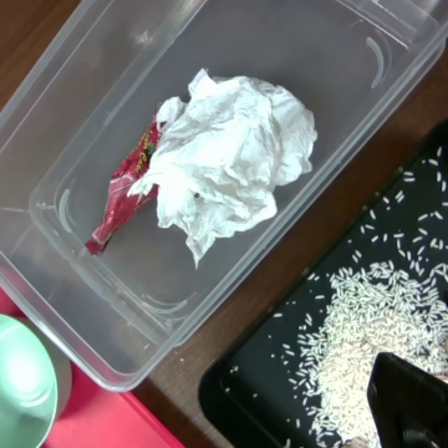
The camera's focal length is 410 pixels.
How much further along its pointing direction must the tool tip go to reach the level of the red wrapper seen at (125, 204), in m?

The red wrapper seen at (125, 204) lies ahead of the gripper tips, along the gripper axis, by 0.233 m.

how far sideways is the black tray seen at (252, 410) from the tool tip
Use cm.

The TCP must translate sideways to align with the black tray seen at (252, 410), by 5.9 cm to the right.

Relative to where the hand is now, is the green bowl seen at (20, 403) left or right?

From the hand's current position, the green bowl seen at (20, 403) is to the left.

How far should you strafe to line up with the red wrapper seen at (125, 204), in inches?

To line the gripper up with the red wrapper seen at (125, 204), it needs to move 1.7 in to the left.

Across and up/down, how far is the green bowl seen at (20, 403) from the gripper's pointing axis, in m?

The sideways and vertical offset from the gripper's axis to the green bowl seen at (20, 403) is 0.135 m to the left and 0.215 m down.

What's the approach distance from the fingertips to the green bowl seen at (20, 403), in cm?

To be level with the green bowl seen at (20, 403), the gripper must still advance 17.8 cm.

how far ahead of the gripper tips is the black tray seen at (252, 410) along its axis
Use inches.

The approach depth from the fingertips to the black tray seen at (252, 410) is about 6.0 in.

